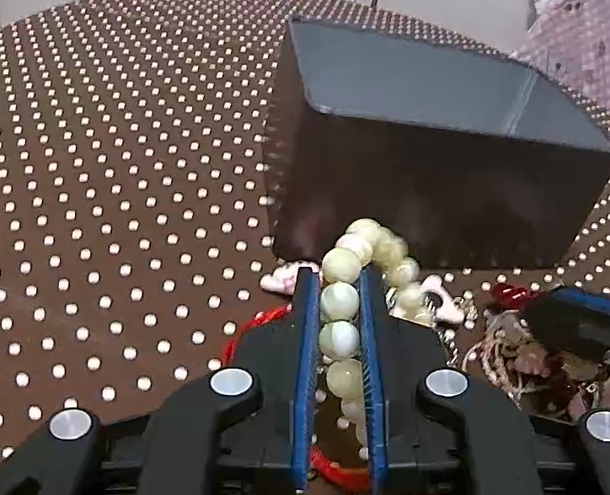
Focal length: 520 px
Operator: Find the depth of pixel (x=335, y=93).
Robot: 25.2 cm
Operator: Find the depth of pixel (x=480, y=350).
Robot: 18.5 cm
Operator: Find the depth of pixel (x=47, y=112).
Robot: 23.9 cm
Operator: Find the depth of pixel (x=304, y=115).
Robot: 16.4 cm
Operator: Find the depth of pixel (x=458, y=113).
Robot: 26.7 cm
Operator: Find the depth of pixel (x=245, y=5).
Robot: 41.9 cm
